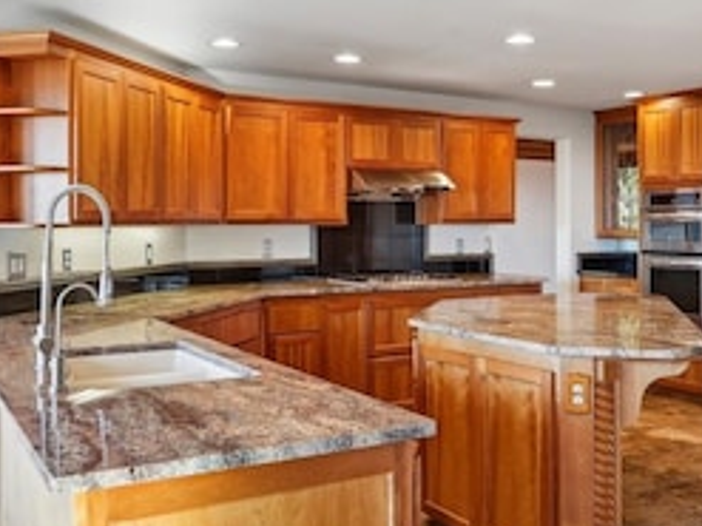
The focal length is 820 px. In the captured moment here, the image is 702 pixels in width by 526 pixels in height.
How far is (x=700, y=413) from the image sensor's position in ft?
18.5

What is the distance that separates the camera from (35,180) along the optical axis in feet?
11.7

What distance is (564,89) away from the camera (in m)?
5.96

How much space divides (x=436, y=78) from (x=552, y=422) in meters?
3.26

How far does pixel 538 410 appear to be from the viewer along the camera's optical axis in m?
2.92

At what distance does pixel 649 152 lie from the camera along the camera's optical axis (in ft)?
20.2

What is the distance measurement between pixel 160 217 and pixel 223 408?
2.51m

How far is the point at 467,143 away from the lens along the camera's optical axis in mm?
6016

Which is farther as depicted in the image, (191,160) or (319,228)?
(319,228)

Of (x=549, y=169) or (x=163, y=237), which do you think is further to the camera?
(x=549, y=169)

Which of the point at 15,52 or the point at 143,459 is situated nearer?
the point at 143,459

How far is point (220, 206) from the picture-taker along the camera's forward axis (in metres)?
4.98

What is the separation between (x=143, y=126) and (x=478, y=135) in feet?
9.29

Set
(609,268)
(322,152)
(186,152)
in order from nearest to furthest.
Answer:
1. (186,152)
2. (322,152)
3. (609,268)

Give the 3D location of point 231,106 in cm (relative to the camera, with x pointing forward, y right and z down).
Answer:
(507, -74, -98)

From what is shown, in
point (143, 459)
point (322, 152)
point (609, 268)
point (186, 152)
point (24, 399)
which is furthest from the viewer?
point (609, 268)

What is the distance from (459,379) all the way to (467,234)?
133 inches

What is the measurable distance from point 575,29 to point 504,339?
194cm

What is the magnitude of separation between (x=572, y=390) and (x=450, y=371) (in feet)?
1.96

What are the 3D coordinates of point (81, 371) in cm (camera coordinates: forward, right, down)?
(275, -89, 35)

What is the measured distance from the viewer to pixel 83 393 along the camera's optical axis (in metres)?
2.12

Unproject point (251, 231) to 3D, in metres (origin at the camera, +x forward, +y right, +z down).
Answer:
(5.64, -0.68, -0.23)

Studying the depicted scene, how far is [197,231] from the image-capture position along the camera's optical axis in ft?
18.0
